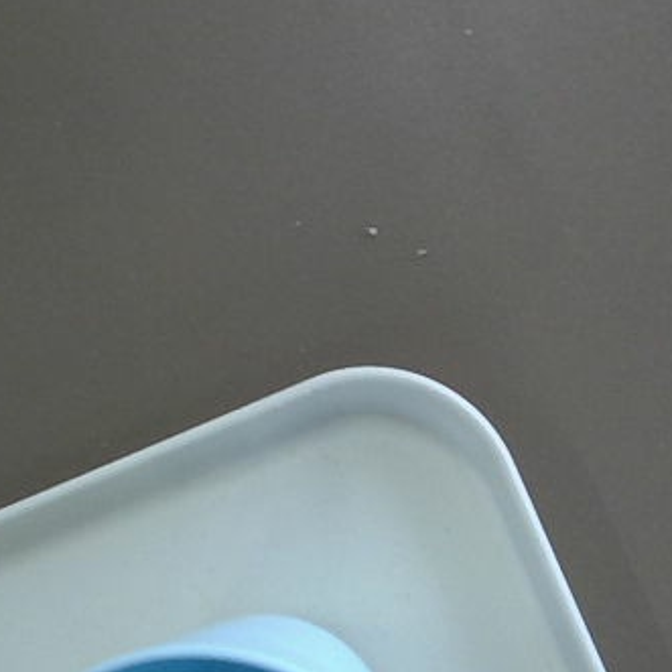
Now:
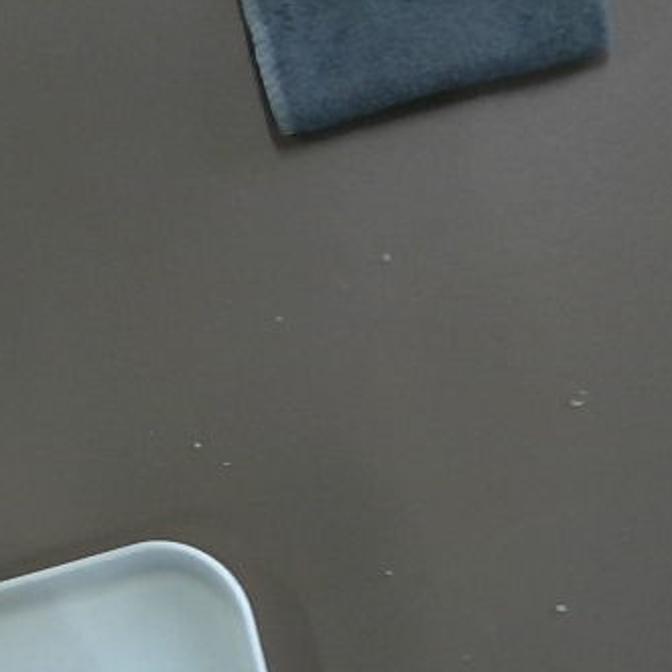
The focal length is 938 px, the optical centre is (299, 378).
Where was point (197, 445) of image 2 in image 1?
[378, 230]
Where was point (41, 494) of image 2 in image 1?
[149, 334]
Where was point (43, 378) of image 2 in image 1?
[128, 165]
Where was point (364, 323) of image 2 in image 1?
[605, 21]
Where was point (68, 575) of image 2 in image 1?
[210, 443]
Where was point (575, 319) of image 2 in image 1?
out of view
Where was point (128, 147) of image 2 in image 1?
out of view
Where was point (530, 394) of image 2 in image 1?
out of view
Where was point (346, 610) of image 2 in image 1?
[638, 436]
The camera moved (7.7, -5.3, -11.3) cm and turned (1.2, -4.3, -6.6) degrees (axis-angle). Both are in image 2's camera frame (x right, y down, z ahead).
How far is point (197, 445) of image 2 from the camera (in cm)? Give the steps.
Match in image 1: (378, 230)
Lens distortion: small
Corrected for the turn = (378, 230) rotated by (-1.2, 4.3, 6.6) degrees = (465, 263)
Disparity in x = 465 - 197 = 268 px
Pixels from centre = 465 - 299 = 166 px
Depth = (focal length * move right - pixels from centre * move ahead) / disparity = (938 * 7.7 - 166 * (-11.3)) / 268 = (7222.6 - (-1875.8)) / 268 = 9098.4 / 268 = 33.9 cm
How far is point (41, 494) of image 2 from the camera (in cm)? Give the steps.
Match in image 1: (149, 334)
Lens distortion: small
Corrected for the turn = (149, 334) rotated by (-1.2, 4.3, 6.6) degrees = (225, 341)
Disparity in x = 225 - 41 = 184 px
Pixels from centre = 225 - 299 = -74 px
Depth = (focal length * move right - pixels from centre * move ahead) / disparity = (938 * 7.7 - (-74) * (-11.3)) / 184 = (7222.6 - 836.2) / 184 = 6386.4 / 184 = 34.7 cm
